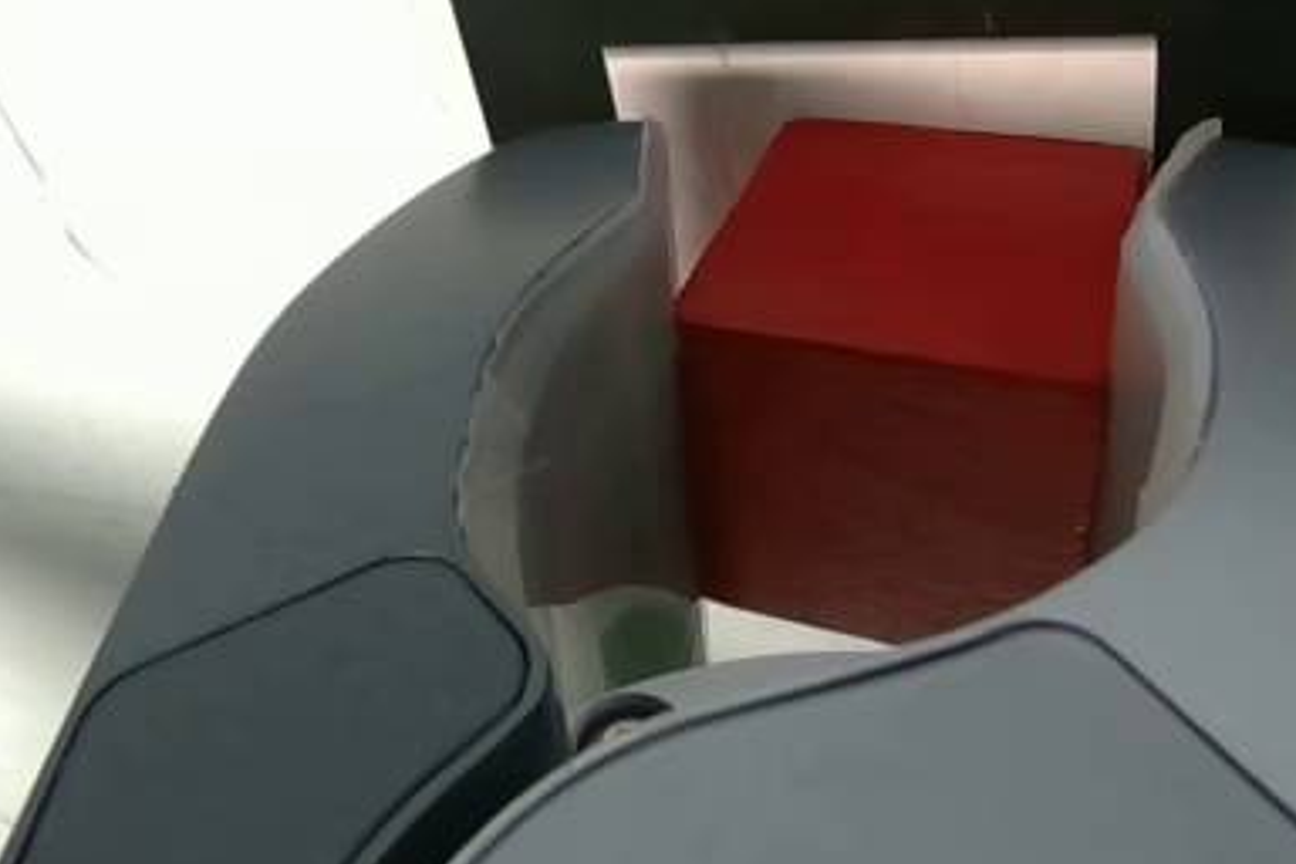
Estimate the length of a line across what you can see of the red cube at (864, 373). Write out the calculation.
Physical size: about 3.8 cm
Endpoints: (679, 347), (1104, 408)
Size in pixels = sqrt((1104 - 679)^2 + (408 - 347)^2) = 429 px
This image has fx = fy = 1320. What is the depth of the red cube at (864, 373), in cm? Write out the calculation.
Depth = focal length * physical size / size in pixels = 1320 * 3.8 / 429 = 11.7 cm
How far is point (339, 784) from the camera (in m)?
0.07
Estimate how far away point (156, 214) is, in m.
0.19
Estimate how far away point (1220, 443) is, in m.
0.07
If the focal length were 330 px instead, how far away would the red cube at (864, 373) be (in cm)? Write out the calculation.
Depth = focal length * physical size / size in pixels = 330 * 3.8 / 429 = 2.9 cm
